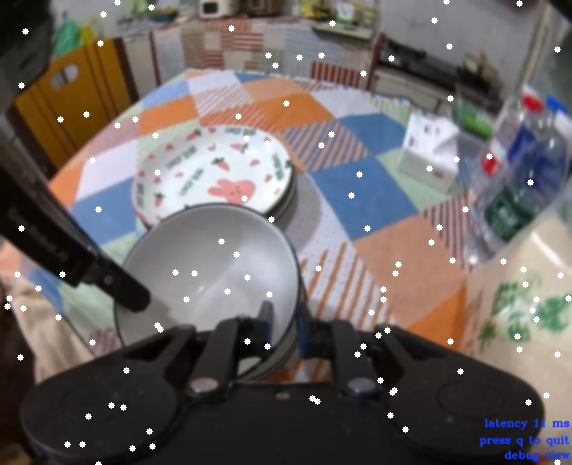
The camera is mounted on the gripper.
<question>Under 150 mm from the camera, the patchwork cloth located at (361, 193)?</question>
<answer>No</answer>
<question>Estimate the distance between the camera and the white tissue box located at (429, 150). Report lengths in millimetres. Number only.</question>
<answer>337</answer>
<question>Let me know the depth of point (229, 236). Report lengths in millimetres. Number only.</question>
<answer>176</answer>
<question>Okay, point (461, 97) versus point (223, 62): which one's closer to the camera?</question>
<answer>point (461, 97)</answer>
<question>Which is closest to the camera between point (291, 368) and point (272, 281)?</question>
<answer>point (272, 281)</answer>
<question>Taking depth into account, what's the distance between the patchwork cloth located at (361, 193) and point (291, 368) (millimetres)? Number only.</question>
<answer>247</answer>
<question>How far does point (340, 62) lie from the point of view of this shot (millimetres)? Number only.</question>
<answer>1063</answer>
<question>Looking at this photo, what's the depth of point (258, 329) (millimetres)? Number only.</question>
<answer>106</answer>
